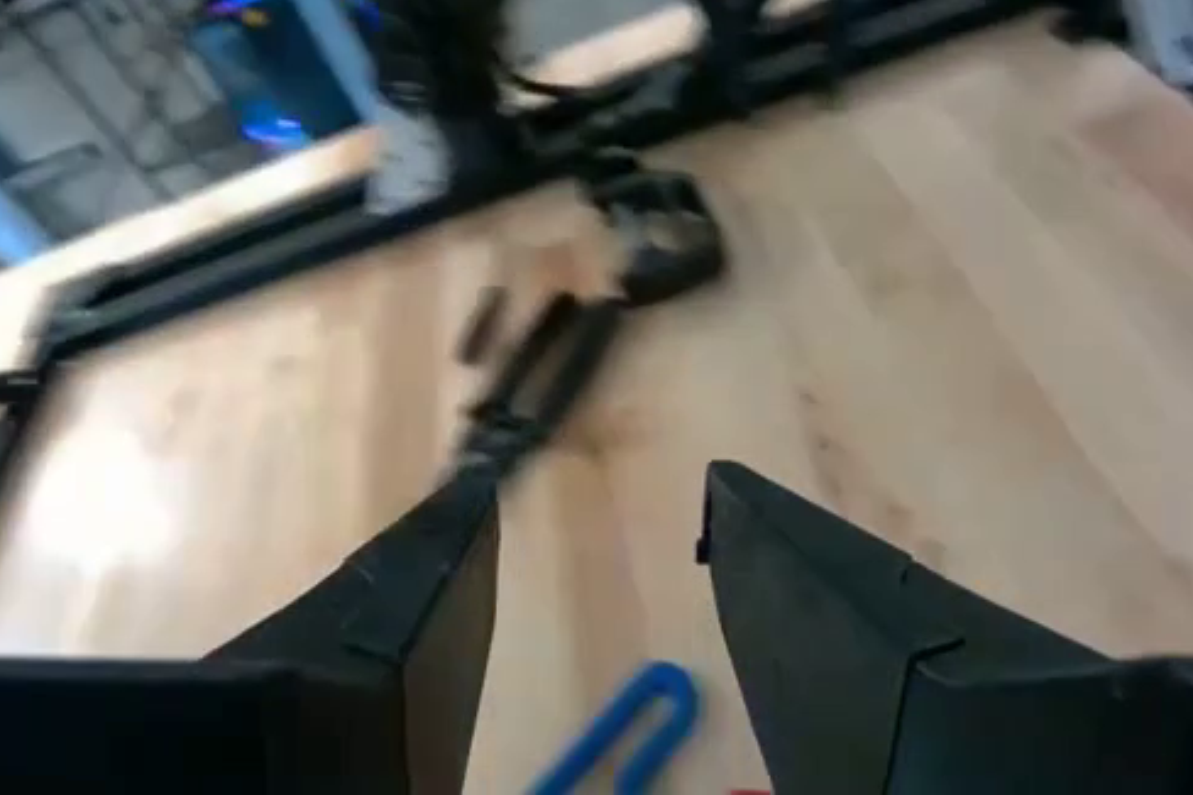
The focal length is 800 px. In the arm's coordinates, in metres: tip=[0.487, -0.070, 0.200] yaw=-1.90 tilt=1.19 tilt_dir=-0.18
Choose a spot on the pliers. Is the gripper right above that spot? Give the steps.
Pliers: at (541, 373)
Where the gripper would land: below the image
Error right in the image: about -0.079 m
Error up in the image: about 0.222 m
Image right, in the arm's axes = (cos(yaw), sin(yaw)) = (cos(-1.90), sin(-1.90)) = (-0.323, -0.946)
Image up, in the arm's axes = (-sin(yaw), cos(yaw)) = (0.946, -0.323)
Move = error right * image right + error up * image up = -0.079 * (-0.323, -0.946) + 0.222 * (0.946, -0.323) = (0.236, 0.003) m
New position = tip + move = (0.487, -0.070) + (0.236, 0.003) = (0.723, -0.067) m
Length of the move = sqrt(0.236^2 + 0.003^2) = 0.236 m
Lined up (within 0.02 m)? 0.236 >= 0.02, so no
